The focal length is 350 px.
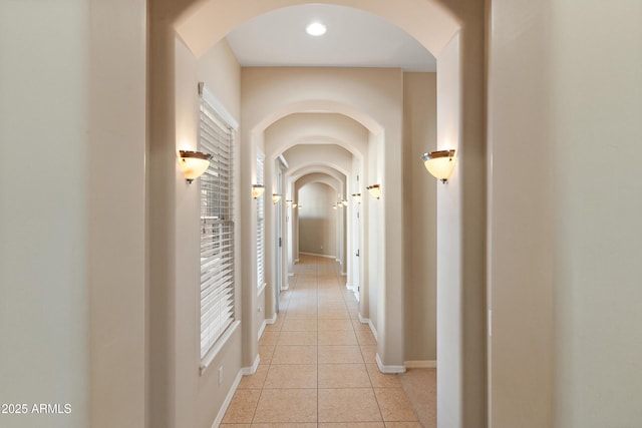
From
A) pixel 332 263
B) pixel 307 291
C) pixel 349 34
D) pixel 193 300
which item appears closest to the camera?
pixel 193 300

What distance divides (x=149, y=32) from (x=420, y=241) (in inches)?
133

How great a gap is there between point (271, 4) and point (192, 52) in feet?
2.01

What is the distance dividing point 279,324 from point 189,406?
12.6 ft

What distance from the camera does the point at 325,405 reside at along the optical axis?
3369 millimetres

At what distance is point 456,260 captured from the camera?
6.98 ft

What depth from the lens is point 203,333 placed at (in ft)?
8.93

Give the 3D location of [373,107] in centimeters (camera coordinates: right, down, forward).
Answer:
(61, -123, 405)

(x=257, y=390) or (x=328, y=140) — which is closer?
(x=257, y=390)

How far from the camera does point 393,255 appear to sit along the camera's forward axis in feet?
13.1

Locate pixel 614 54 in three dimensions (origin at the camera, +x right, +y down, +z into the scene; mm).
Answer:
(564, -306, 671)

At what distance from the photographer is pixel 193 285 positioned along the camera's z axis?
2.37 meters

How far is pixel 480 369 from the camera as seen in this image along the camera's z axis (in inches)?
79.8

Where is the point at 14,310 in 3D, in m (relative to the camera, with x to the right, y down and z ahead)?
(-0.70, 0.22, 0.79)

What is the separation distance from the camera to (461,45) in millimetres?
2096

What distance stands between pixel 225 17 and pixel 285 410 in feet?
10.8

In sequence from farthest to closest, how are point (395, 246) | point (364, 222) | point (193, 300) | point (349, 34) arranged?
point (364, 222)
point (395, 246)
point (349, 34)
point (193, 300)

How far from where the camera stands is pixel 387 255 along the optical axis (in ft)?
13.1

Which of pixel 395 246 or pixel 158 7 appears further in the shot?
pixel 395 246

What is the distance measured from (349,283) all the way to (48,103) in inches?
335

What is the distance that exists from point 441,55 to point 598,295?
2.13 m

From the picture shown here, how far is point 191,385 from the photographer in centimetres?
229

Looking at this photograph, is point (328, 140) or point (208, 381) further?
point (328, 140)
